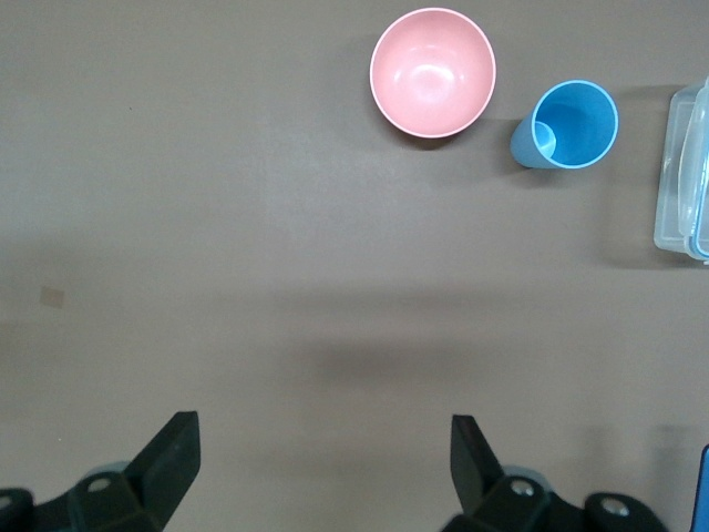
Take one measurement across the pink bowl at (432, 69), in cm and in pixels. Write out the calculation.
True size ≈ 13.5 cm
Edges: (370, 72), (495, 72)
Apparent size = 495 - 370 = 125 px
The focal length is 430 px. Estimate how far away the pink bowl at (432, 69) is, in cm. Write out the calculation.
Depth = focal length · true size / apparent size = 430 · 13.5 / 125 = 46.4 cm
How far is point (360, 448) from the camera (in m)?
0.56
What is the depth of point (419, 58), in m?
0.49
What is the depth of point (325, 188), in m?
0.53
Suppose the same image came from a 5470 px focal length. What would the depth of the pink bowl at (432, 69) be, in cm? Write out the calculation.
Depth = focal length · true size / apparent size = 5470 · 13.5 / 125 = 590.8 cm
